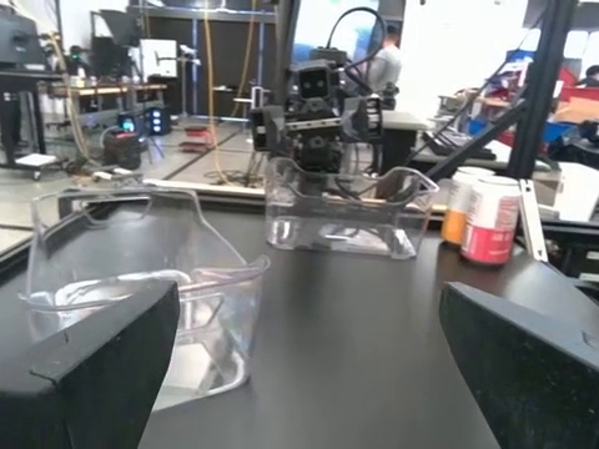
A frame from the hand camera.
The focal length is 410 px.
Work out how far the surface at <152, 319> is from the surface at <434, 159>. A rough figure will do.

Approx. 123 centimetres

Work out how far the surface at <572, 111> is from the camera's viewpoint. A rough figure will do.

Approx. 379 centimetres

What is the distance between the camera and the surface at <461, 154>? A rough figure will do.

Approx. 78 centimetres

I want to know how far the surface at <281, 292> is from the camera. A rough figure will do.

Approx. 50 centimetres

Which sits further from the lens, the surface at <434, 159> or the surface at <152, 319>?

The surface at <434, 159>

Which is nearer to the camera, would you say: the surface at <308, 80> or the surface at <156, 408>?

The surface at <156, 408>

what is distance between the surface at <461, 154> and the surface at <281, 292>
A rough figure will do.

Approx. 48 centimetres

